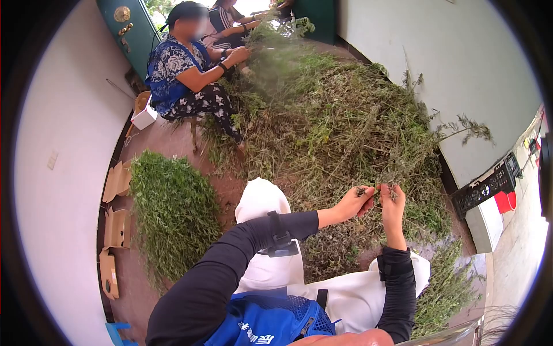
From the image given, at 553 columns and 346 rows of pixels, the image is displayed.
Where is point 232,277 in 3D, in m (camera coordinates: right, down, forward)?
(-0.079, 0.153, 0.232)

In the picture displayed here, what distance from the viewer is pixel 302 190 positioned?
0.938 m

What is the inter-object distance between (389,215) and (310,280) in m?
0.548

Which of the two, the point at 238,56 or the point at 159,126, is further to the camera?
the point at 159,126

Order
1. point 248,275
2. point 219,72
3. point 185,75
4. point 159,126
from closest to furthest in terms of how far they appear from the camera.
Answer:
point 248,275 → point 185,75 → point 219,72 → point 159,126

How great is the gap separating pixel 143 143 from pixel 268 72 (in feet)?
5.125

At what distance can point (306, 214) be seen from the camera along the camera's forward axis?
374 millimetres

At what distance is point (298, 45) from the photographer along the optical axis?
5.775 ft

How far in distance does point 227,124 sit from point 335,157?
62.4 cm

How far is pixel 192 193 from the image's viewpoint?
37.49 inches

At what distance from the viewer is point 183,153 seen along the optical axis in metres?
1.253

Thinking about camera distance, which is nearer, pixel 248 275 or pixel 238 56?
pixel 248 275

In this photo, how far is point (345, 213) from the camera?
1.209 feet

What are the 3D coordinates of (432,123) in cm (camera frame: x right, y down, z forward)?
(95.8, -35.0, 80.4)

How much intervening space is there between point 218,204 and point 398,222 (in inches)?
36.70

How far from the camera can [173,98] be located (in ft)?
2.666

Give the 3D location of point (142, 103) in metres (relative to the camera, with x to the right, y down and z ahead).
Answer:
(-1.735, -0.901, 1.497)

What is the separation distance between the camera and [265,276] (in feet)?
1.306

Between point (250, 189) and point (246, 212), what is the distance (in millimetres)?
71

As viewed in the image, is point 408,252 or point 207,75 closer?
point 408,252

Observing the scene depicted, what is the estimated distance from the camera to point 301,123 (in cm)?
109.8

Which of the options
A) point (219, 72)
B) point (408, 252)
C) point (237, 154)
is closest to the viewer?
point (408, 252)

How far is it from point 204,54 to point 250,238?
1.174m
